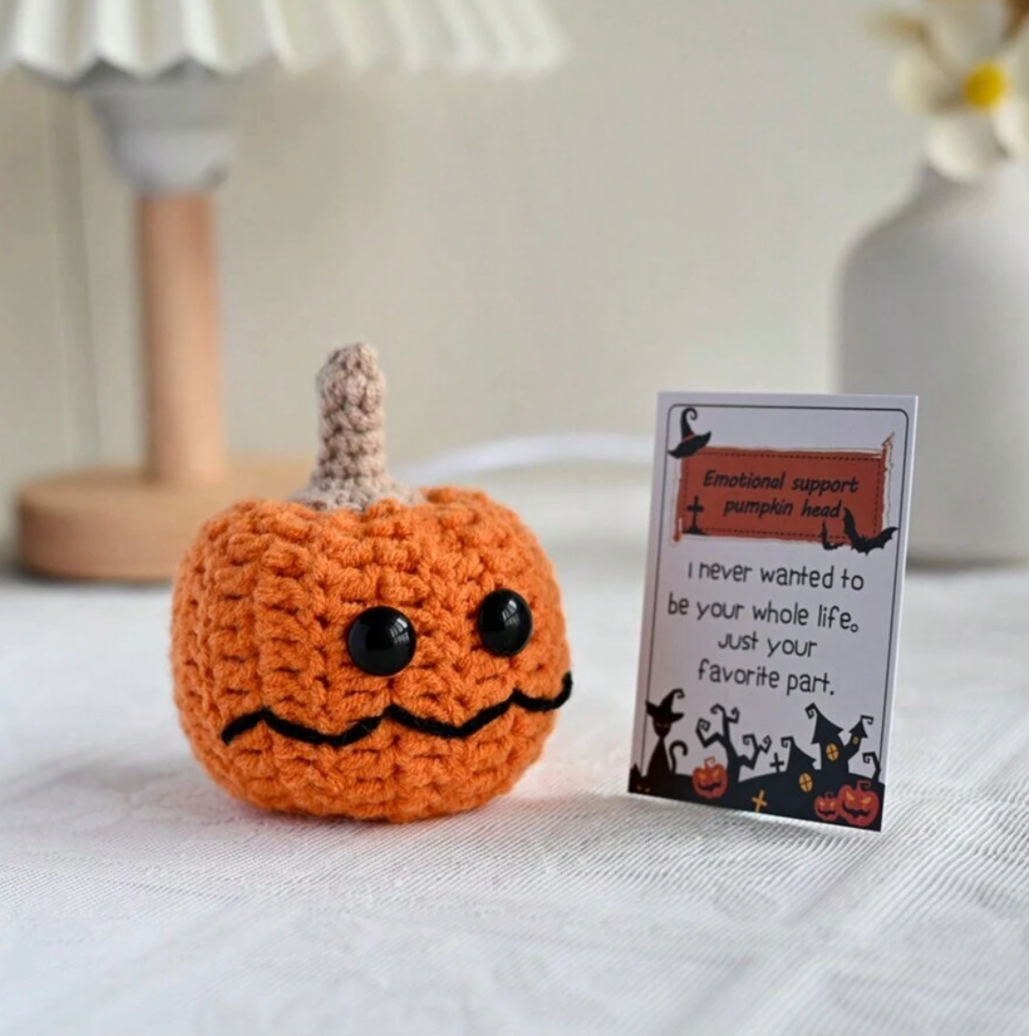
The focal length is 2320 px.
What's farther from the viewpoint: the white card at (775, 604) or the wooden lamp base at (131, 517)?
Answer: Probably the wooden lamp base.
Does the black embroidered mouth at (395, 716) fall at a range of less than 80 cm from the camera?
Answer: Yes.
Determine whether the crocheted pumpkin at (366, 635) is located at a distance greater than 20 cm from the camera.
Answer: Yes.
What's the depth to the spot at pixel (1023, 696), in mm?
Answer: It's 516 mm away.
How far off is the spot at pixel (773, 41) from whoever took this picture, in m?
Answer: Around 0.736 m.
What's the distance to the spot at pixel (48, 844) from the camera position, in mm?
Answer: Around 436 mm.
